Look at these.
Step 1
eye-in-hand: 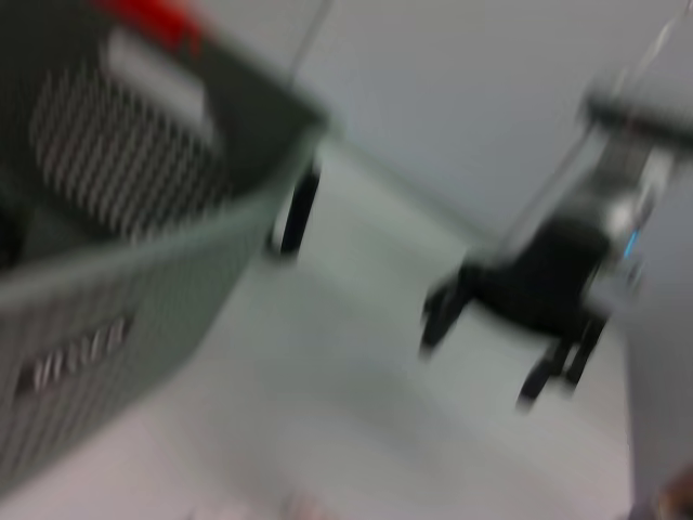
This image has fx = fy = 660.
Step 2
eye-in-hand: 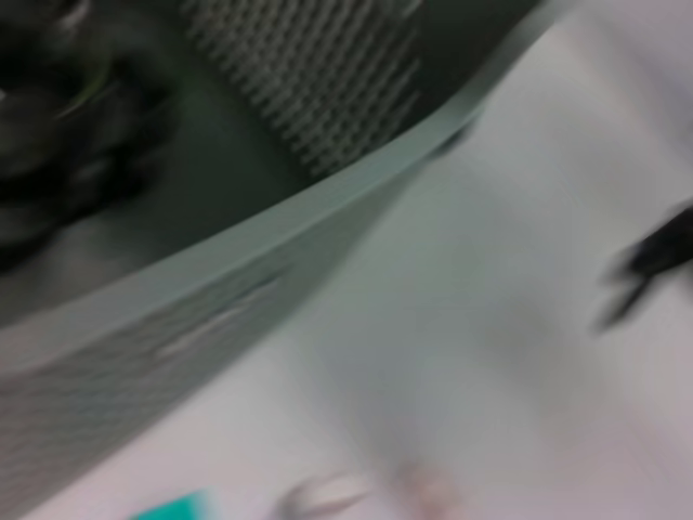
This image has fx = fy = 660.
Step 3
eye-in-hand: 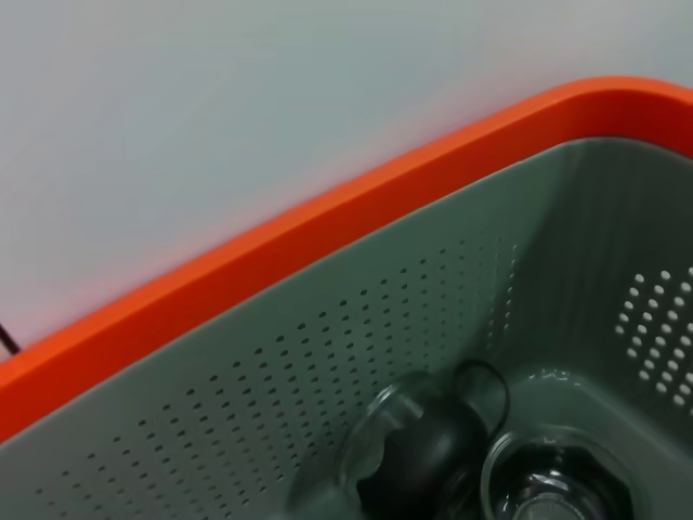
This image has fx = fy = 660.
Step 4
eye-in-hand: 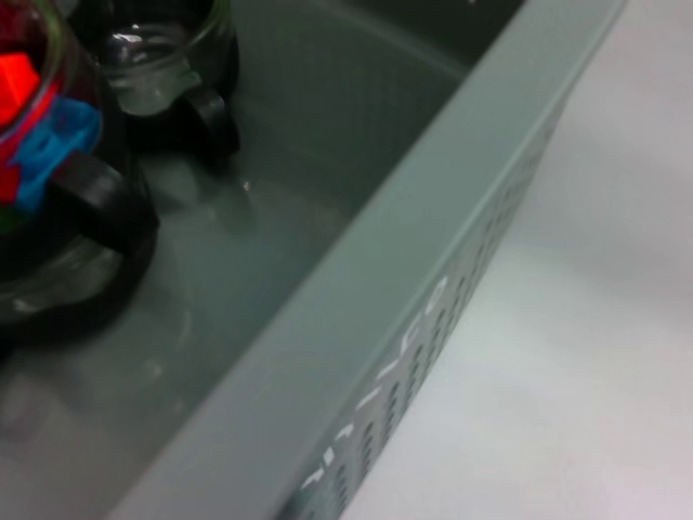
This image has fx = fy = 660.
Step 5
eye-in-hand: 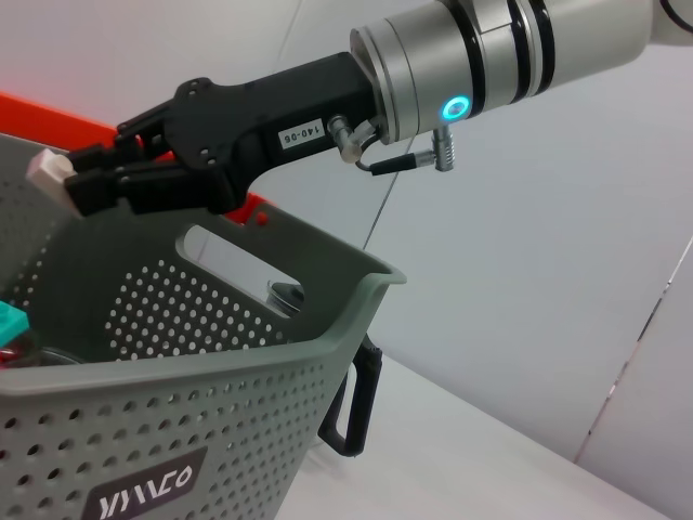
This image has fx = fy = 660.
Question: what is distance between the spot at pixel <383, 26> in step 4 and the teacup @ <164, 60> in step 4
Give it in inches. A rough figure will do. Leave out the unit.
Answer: 4

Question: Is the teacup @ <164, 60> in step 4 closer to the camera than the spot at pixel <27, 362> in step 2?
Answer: No.

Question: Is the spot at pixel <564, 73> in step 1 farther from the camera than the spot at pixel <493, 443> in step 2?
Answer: Yes.

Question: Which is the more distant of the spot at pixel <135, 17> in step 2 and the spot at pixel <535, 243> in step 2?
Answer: spot at pixel <535, 243> in step 2

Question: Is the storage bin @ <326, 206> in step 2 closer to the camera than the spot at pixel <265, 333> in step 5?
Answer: Yes.

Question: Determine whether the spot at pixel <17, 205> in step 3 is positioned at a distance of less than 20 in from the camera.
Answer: Yes.

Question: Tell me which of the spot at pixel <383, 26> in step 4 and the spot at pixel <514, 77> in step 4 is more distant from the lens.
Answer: spot at pixel <383, 26> in step 4

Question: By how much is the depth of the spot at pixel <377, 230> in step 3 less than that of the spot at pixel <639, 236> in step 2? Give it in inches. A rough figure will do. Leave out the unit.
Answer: 13

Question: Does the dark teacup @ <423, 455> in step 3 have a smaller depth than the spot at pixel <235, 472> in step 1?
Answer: Yes.

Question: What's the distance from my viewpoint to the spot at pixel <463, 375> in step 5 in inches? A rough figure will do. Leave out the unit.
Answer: 36

